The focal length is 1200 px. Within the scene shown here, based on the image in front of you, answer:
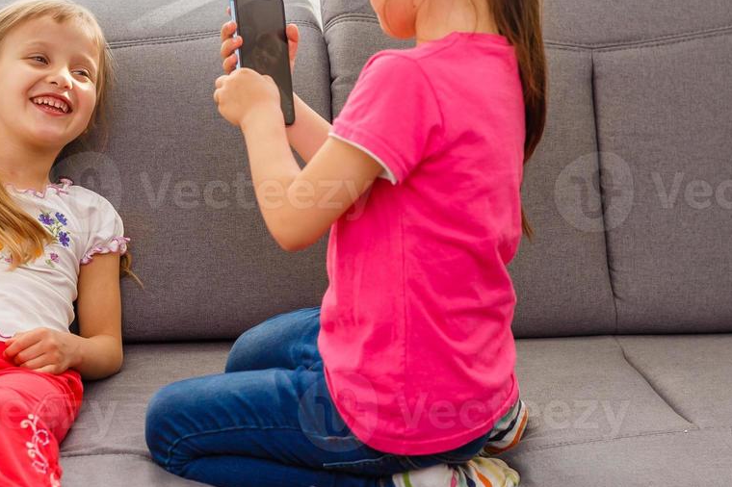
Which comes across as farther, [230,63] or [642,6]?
[642,6]

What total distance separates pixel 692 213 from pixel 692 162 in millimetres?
83

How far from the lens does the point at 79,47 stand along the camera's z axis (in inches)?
69.7

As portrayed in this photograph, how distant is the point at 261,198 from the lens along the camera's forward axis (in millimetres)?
1347

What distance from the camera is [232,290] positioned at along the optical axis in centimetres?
184

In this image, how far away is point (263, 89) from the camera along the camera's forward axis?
4.78 ft

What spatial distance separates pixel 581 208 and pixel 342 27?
0.48m

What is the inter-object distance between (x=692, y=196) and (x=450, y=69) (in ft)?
2.47

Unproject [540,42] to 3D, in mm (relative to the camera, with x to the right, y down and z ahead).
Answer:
(210, -241, 1431)

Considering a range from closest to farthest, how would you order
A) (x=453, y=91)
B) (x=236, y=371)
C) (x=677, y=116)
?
1. (x=453, y=91)
2. (x=236, y=371)
3. (x=677, y=116)

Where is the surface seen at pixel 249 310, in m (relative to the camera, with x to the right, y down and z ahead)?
(-0.18, 0.10, 1.85)

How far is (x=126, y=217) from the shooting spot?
1.83 m

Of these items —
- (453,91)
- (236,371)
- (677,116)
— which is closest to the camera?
(453,91)

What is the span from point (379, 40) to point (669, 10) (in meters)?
0.49

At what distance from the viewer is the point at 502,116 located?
1361mm

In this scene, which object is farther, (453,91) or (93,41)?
(93,41)

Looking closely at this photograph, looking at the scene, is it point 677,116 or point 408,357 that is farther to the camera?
point 677,116

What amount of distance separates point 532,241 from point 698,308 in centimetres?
31

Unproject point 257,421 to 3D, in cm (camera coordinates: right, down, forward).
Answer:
(-13, 21, 142)

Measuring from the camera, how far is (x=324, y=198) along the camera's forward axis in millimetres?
1304

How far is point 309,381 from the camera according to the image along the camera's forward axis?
1.43 meters

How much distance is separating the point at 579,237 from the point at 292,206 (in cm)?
73

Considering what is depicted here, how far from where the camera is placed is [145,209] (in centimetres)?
184
